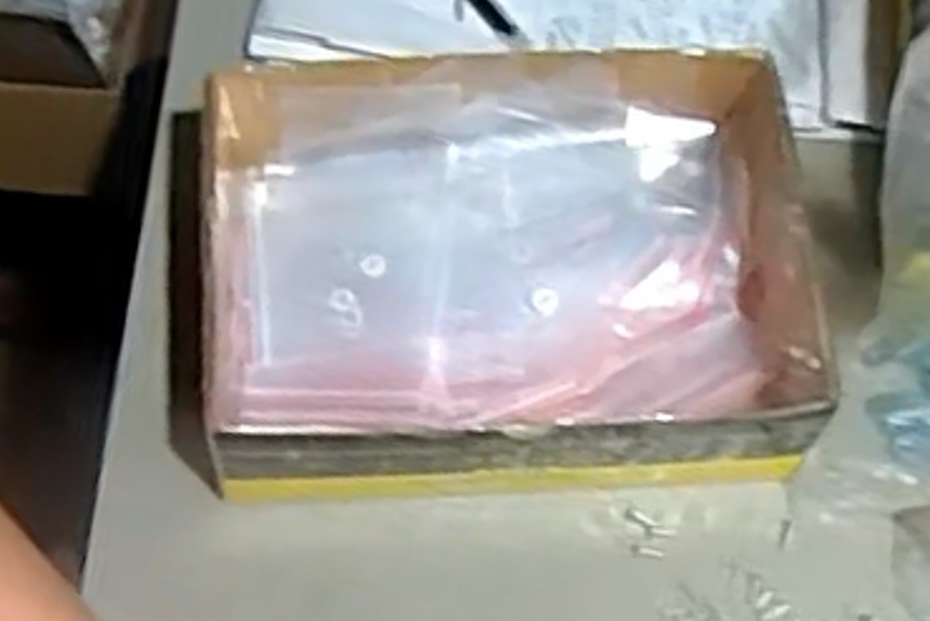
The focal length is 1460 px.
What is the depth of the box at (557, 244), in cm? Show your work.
Edge pixels: (201, 276), (819, 280)
Actual span ≈ 26.8 cm
Span in the image = √((819 - 201)² + (280 - 276)²) = 618 px
Depth = focal length · actual span / span in the image = 1460 · 26.8 / 618 = 63.3 cm
